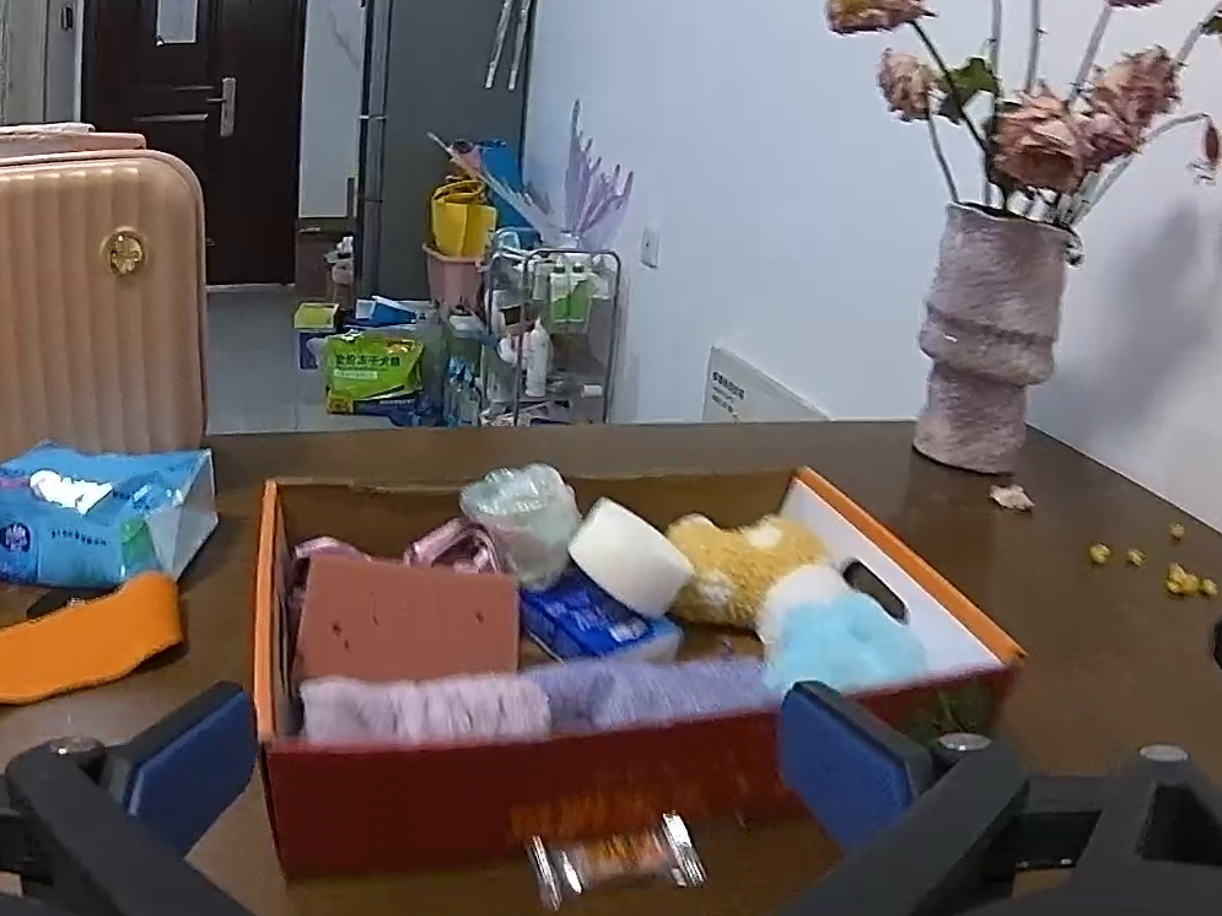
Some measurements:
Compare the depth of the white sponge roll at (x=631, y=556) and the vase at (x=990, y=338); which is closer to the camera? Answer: the white sponge roll
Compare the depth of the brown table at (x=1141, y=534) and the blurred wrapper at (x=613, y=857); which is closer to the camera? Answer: the blurred wrapper
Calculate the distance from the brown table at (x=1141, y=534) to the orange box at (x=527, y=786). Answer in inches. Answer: 25.6 in
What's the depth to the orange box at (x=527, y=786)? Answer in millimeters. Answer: 322 mm
